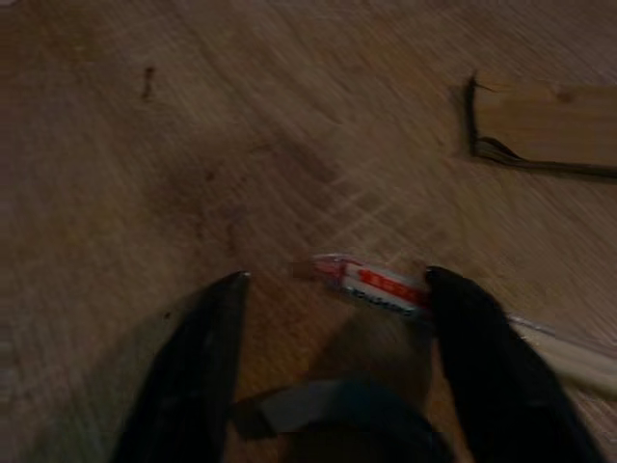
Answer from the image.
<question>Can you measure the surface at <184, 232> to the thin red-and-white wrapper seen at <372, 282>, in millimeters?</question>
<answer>distance from the surface at <184, 232> to the thin red-and-white wrapper seen at <372, 282> is roughly 58 millimeters</answer>
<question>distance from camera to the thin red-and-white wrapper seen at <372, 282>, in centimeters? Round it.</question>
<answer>Relative to the camera, the thin red-and-white wrapper seen at <372, 282> sits at a depth of 11 centimeters.</answer>
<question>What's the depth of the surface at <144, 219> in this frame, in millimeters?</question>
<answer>From where the picture was taken, the surface at <144, 219> is about 120 millimeters away.</answer>
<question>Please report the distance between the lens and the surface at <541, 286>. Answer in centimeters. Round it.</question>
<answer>The distance between the lens and the surface at <541, 286> is 12 centimeters.</answer>
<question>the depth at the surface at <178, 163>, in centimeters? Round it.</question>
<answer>The surface at <178, 163> lies at roughly 13 centimeters from the camera.</answer>
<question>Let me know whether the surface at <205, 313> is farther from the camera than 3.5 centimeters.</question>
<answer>yes</answer>
